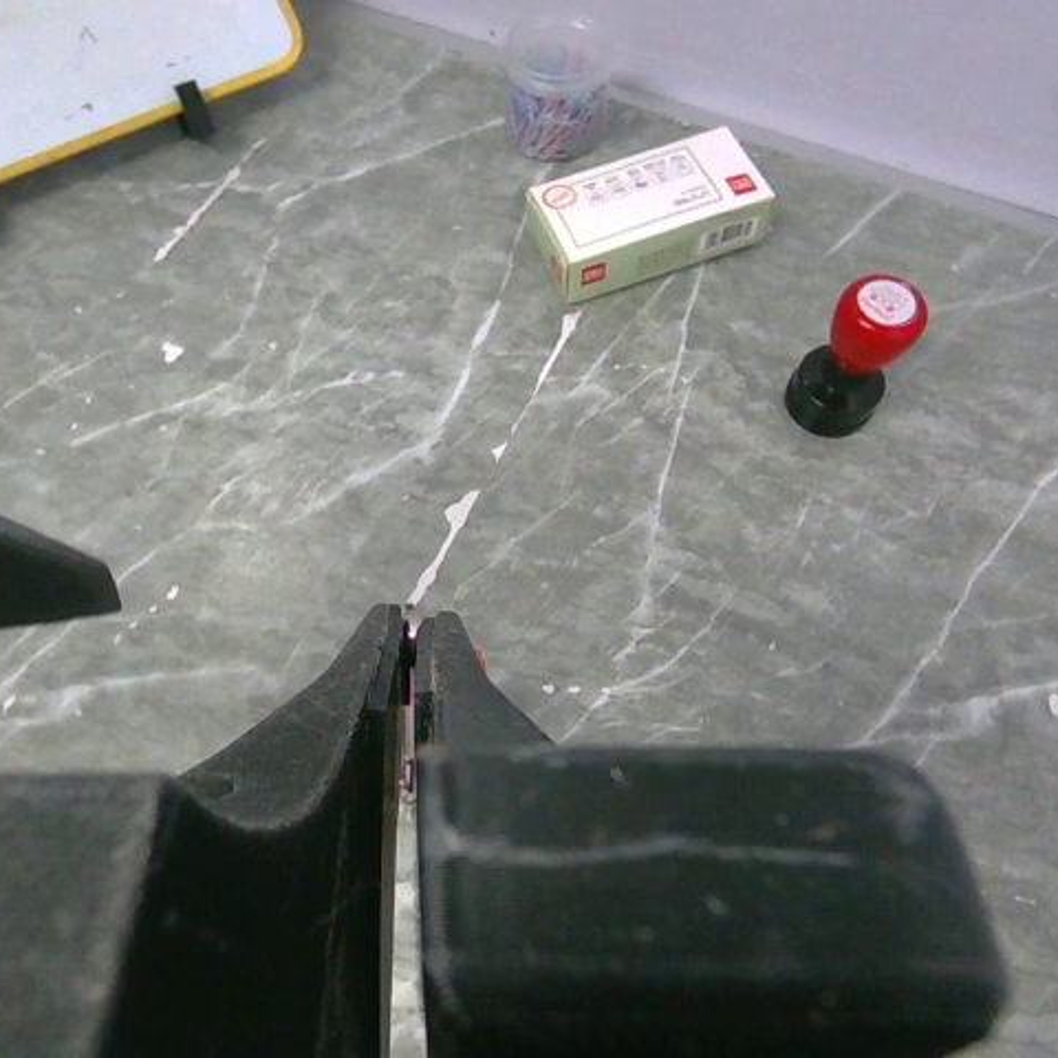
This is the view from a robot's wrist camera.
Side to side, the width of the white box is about 6.2 centimeters.
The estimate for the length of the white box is 11.7 centimeters.
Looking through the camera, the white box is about 42.9 centimeters away.
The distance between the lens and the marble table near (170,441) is 42.8 centimeters.
